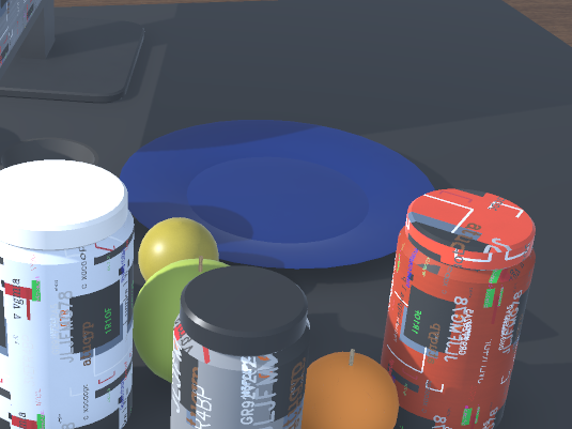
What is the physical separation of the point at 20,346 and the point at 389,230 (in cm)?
36.9

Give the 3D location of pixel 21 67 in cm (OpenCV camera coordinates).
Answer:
(-26.8, -14.9, 113.5)

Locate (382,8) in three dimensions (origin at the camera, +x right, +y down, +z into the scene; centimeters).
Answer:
(12.3, -26.4, 142.7)

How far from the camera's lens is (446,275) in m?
0.627

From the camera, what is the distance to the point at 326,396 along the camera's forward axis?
0.639 m

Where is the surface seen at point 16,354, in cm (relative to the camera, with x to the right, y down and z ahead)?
(-14.7, 7.6, 61.1)

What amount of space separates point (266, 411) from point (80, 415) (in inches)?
5.01

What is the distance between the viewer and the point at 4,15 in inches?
36.07

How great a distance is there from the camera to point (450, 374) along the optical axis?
65.4cm

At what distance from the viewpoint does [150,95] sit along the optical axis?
1.123m

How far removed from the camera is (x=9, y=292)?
59.3cm

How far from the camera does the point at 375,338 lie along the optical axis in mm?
779

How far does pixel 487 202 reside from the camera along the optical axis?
2.187 ft

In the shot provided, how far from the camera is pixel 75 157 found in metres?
0.841
